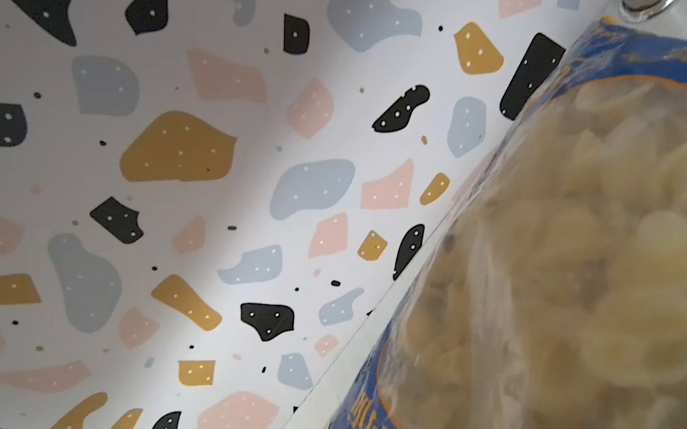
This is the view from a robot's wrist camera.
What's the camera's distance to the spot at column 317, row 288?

35.9 cm.

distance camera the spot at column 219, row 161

Close to 30.6 cm.

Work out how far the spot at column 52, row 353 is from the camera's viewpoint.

That's 31.9 cm.

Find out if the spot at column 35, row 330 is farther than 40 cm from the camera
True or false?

False

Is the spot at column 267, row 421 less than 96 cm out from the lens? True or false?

True

